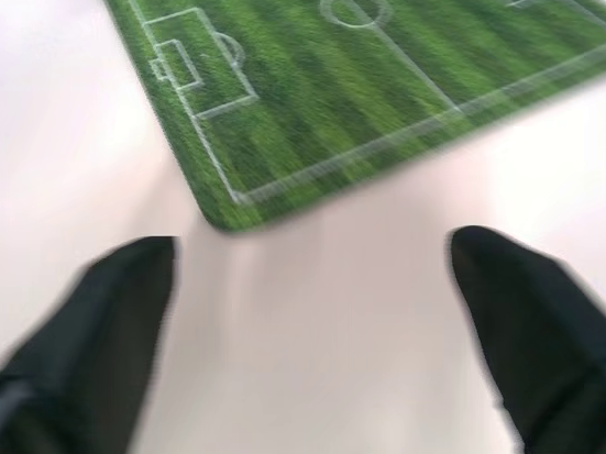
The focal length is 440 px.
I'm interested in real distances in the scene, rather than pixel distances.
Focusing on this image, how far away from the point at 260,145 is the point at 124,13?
114 millimetres

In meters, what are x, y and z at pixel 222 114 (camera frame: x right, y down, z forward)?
(-0.035, -0.049, 0.186)

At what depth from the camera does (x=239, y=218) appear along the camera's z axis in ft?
0.528

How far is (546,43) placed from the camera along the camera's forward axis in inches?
8.37

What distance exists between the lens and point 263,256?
6.16 inches

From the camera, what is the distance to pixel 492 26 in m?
0.221

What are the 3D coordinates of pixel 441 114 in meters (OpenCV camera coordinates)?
(0.060, -0.049, 0.187)

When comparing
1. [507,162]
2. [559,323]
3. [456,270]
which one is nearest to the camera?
[559,323]

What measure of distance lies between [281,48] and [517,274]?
17.0 cm

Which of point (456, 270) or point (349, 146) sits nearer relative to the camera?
point (456, 270)

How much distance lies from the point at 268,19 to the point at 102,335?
0.646 ft

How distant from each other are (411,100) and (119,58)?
0.139m

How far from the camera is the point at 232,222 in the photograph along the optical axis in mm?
160

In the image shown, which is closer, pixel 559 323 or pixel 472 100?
pixel 559 323

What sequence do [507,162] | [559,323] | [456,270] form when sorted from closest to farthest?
[559,323], [456,270], [507,162]

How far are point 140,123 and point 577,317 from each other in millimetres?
171

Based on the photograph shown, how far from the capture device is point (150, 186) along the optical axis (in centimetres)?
16.9

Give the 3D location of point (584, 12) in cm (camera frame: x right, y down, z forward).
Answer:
(14.8, -11.3, 22.5)

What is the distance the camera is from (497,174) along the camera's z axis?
171 millimetres

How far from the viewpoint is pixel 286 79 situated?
199mm

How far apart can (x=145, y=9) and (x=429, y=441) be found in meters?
0.228

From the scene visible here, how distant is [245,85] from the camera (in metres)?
0.195
